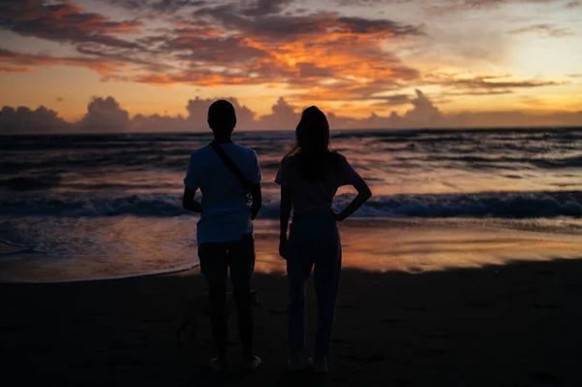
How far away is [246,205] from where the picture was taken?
361cm

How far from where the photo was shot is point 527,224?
1129 cm

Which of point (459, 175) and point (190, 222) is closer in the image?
point (190, 222)

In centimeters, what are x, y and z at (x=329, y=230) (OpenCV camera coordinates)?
(25, 24, 361)

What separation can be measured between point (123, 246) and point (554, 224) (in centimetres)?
844

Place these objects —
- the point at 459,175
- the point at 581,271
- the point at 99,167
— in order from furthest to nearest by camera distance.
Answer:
1. the point at 99,167
2. the point at 459,175
3. the point at 581,271

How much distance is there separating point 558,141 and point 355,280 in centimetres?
5542

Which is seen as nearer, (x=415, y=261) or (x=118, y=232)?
(x=415, y=261)

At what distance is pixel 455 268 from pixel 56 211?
10756 millimetres

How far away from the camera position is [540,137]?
64457mm

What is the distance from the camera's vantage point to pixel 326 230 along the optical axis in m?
3.60

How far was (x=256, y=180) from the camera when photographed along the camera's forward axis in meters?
3.60

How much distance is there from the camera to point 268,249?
8.51 m

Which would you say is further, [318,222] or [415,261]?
[415,261]

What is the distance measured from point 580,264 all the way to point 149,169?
2267cm

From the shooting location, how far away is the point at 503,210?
1360 centimetres

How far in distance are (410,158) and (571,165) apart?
877cm

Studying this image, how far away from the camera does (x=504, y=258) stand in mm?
7742

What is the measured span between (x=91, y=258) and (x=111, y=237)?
1861 mm

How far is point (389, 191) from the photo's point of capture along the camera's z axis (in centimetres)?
1732

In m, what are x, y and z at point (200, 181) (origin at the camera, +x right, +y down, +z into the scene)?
(-0.58, -0.07, 3.53)

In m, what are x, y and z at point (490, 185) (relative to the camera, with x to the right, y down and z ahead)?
(6.98, -0.27, 19.46)

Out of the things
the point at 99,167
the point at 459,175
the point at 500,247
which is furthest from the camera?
the point at 99,167
